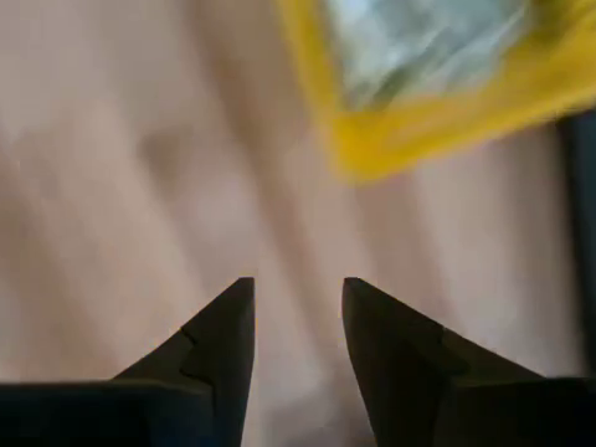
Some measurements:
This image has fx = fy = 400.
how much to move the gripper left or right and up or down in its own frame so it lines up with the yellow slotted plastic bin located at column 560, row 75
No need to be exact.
0.09 m right, then 0.06 m up
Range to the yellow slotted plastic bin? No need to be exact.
0.13 m
